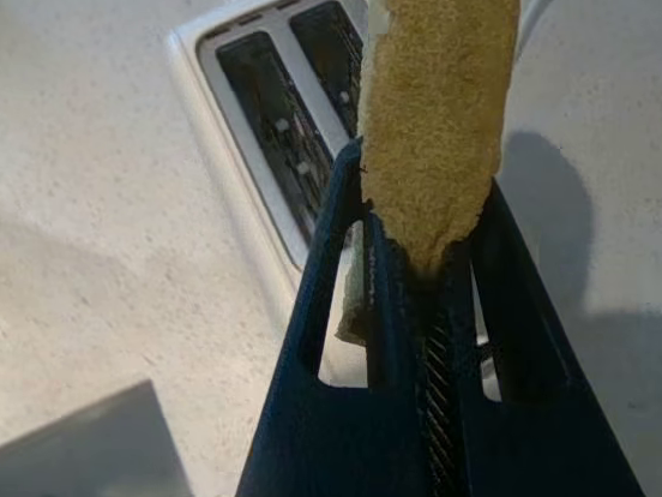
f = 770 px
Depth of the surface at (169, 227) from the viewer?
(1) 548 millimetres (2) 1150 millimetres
(1) 548 millimetres
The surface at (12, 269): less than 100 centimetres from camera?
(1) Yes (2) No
(1) Yes
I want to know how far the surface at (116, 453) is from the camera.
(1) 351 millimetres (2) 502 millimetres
(2) 502 millimetres
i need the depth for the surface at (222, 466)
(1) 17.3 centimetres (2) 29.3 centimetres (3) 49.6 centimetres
(3) 49.6 centimetres
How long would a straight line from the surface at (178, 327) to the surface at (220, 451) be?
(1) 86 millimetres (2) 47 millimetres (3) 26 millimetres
(1) 86 millimetres
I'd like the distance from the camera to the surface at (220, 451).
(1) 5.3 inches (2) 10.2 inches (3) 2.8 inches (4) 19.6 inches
(4) 19.6 inches
